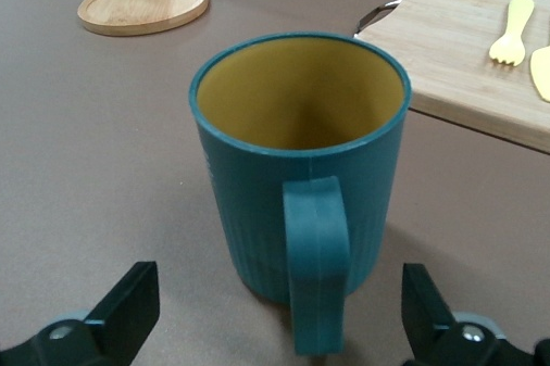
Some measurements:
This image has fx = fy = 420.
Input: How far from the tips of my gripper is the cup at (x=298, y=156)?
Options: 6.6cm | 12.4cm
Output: 6.6cm
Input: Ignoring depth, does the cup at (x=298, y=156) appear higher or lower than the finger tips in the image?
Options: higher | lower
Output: higher
